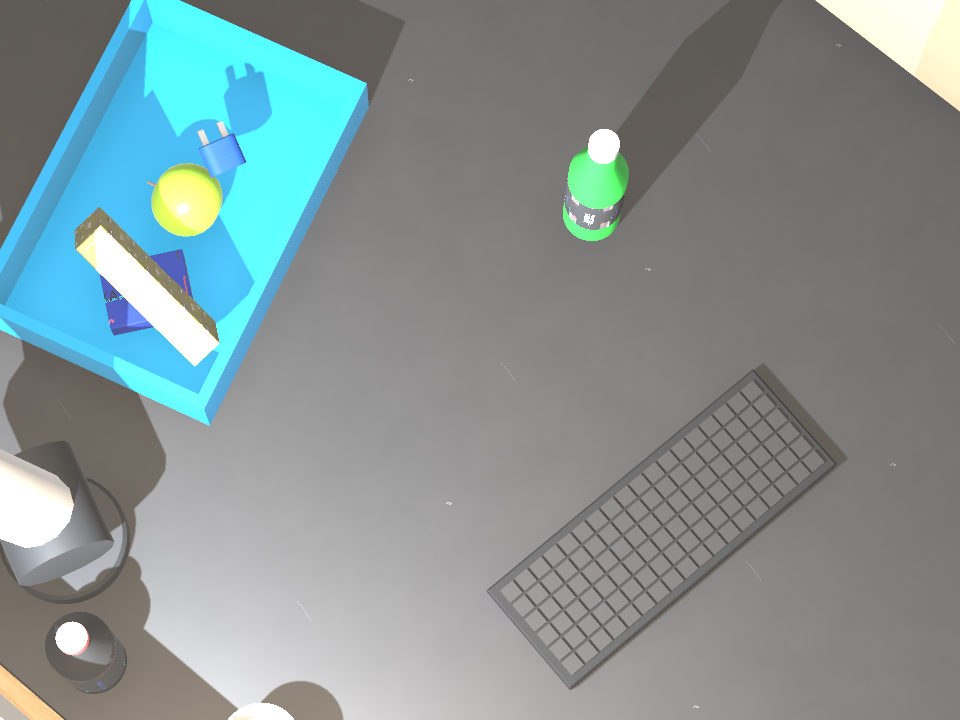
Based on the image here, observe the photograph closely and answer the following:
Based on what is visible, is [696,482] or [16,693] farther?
[16,693]

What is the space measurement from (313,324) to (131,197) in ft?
0.771

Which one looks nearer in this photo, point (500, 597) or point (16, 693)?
point (500, 597)

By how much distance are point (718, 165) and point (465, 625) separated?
0.555 meters

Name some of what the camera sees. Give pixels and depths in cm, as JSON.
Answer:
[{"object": "plug", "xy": [221, 152], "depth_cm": 276.5}, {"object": "bottle", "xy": [86, 652], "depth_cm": 257.2}]

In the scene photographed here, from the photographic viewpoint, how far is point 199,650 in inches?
107.31

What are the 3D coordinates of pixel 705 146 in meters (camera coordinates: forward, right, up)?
(2.860, 0.238, 0.225)

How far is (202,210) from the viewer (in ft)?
9.076

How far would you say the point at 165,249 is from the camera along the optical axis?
9.258ft

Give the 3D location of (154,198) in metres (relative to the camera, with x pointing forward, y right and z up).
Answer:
(2.775, -0.333, 0.165)

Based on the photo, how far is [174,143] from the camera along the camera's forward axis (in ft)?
9.349

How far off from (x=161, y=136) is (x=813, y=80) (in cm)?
69.2

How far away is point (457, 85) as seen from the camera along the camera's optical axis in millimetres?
2873

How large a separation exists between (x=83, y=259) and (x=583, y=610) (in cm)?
63.4

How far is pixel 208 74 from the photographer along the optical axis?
112.93 inches

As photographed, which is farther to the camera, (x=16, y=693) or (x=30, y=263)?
(x=16, y=693)

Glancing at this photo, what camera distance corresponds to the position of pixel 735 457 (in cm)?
276.3

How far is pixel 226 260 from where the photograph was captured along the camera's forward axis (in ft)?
9.252
